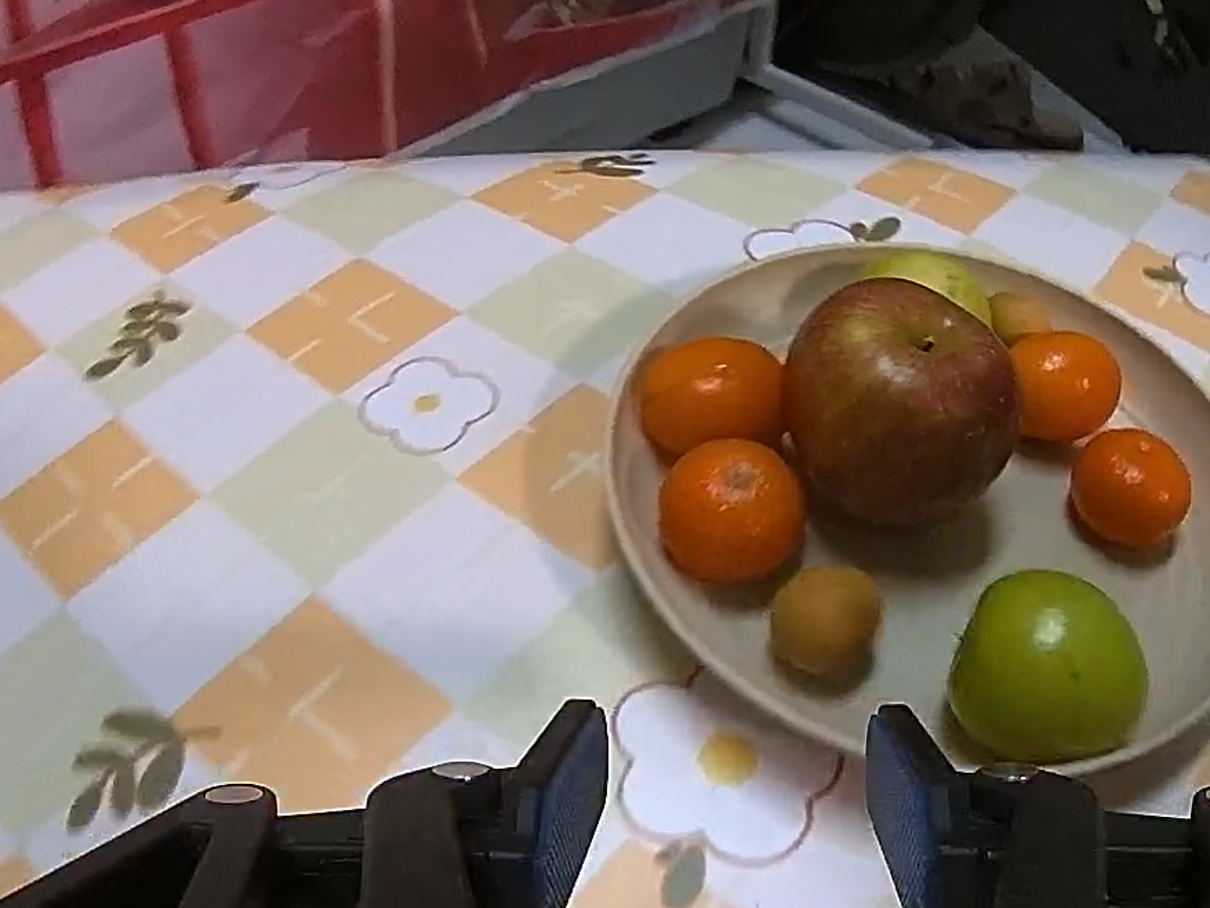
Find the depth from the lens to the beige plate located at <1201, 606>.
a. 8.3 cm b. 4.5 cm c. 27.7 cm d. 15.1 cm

c.

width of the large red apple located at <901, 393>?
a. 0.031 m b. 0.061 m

b.

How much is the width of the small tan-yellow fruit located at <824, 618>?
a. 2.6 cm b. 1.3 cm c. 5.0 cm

a.

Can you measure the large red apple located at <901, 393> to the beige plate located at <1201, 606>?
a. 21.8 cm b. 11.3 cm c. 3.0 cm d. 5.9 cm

b.

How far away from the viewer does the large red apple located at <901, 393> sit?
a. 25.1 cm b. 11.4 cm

a.

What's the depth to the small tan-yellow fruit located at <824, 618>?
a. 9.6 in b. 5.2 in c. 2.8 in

a.

